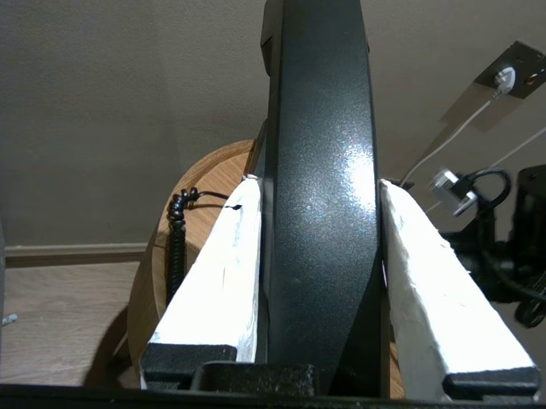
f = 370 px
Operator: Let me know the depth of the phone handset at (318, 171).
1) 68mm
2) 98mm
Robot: 2)
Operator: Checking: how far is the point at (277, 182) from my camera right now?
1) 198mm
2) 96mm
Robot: 2)
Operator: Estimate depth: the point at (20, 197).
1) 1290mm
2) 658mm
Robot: 2)
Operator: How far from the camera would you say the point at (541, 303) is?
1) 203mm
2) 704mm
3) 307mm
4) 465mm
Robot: 3)
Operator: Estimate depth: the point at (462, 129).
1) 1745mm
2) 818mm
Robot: 2)
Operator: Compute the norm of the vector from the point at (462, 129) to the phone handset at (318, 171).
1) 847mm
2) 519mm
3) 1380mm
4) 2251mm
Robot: 1)
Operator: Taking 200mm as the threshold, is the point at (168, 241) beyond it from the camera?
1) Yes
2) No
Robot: 1)
